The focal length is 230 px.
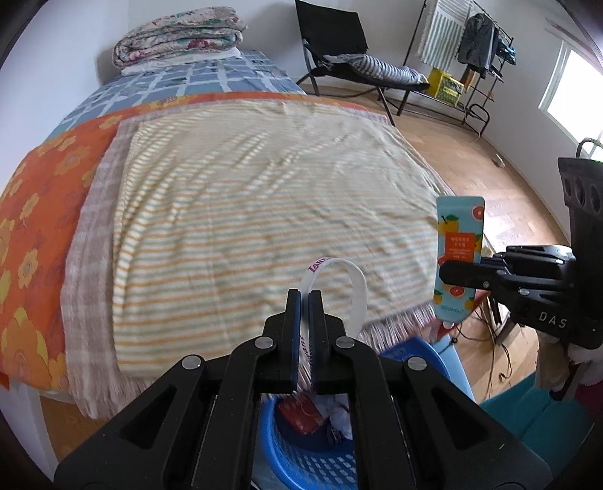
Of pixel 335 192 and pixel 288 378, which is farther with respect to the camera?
pixel 335 192

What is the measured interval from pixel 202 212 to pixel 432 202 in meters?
0.361

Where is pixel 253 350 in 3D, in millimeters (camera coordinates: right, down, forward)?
(-17, 39, 73)

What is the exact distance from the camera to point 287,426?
323 millimetres

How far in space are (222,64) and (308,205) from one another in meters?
1.050

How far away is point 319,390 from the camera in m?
0.066

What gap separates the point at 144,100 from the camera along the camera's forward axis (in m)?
0.513

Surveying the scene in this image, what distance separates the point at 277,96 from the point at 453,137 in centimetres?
192.9

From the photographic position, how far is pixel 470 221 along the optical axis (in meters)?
0.132

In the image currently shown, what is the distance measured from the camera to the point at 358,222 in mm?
284

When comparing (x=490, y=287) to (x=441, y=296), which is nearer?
(x=490, y=287)

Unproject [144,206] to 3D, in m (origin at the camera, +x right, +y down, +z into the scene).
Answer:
(-0.189, -0.038, 0.231)

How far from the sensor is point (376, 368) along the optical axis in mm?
64

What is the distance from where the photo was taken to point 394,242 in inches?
10.95

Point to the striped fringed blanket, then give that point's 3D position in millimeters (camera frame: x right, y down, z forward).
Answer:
(263, 202), at (-46, -42, 273)

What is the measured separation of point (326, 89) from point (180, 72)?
1246 millimetres

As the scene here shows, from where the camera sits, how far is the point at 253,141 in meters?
0.345

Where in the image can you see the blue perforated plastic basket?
[320, 465]

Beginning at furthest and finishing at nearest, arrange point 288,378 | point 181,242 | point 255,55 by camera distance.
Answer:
point 255,55 → point 181,242 → point 288,378
